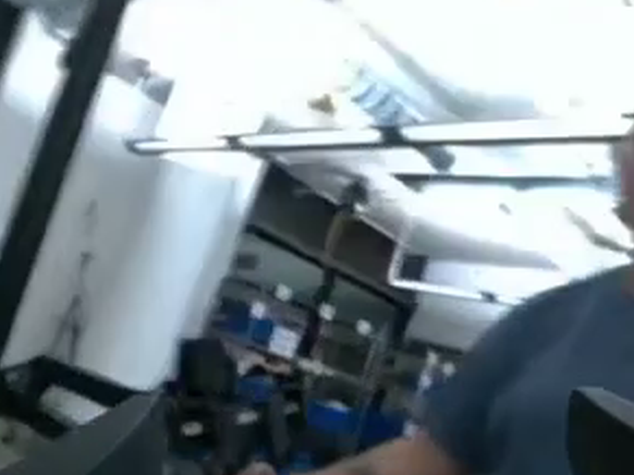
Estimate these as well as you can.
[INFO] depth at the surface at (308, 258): 5.55 m
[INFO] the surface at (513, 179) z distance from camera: 5.20 m
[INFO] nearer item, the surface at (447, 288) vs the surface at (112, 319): the surface at (112, 319)
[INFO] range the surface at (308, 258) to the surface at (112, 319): 1.58 m
